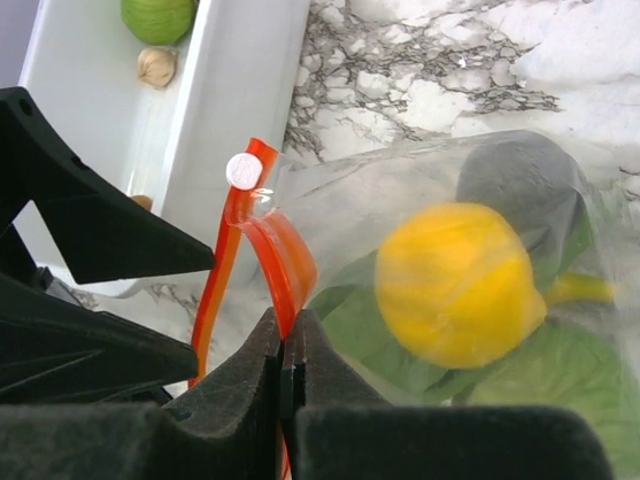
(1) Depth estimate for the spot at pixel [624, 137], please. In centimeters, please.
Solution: Maybe 32.6 cm.
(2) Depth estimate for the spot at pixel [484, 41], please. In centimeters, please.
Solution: Maybe 40.0 cm.
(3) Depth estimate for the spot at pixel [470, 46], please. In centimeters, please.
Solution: Maybe 40.7 cm.
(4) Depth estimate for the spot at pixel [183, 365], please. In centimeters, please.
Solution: Maybe 19.0 cm.
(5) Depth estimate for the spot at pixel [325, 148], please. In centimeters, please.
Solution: Maybe 47.0 cm.
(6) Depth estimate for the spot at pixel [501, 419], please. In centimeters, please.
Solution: Maybe 3.4 cm.
